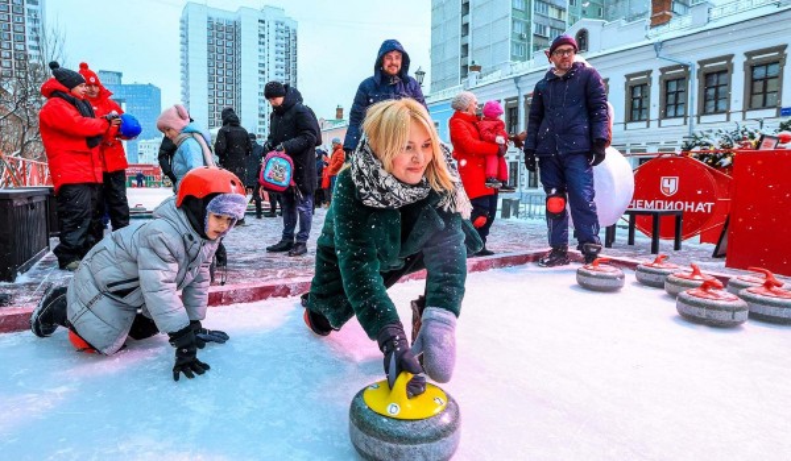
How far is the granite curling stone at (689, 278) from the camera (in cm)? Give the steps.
Edges: (667, 294), (707, 274)
True size ≈ 25.2 cm
Size in the image = √((707 − 667)² + (294 − 274)²) = 45 px
Focal length ≈ 500 px
Depth = focal length × true size / size in the image = 500 × 25.2 / 45 = 280.0 cm
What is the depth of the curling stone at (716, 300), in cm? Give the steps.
Edges: (676, 297), (748, 310)
True size ≈ 34.1 cm
Size in the image = √((748 − 676)² + (310 − 297)²) = 73 px
Depth = focal length × true size / size in the image = 500 × 34.1 / 73 = 233.6 cm
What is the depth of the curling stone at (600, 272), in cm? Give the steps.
Edges: (575, 274), (625, 274)
True size ≈ 30.4 cm
Size in the image = 625 − 575 = 50 px
Depth = focal length × true size / size in the image = 500 × 30.4 / 50 = 304.0 cm
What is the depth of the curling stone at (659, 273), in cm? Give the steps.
Edges: (667, 255), (642, 284)
True size ≈ 24.4 cm
Size in the image = √((667 − 642)² + (284 − 255)²) = 38 px
Depth = focal length × true size / size in the image = 500 × 24.4 / 38 = 321.1 cm
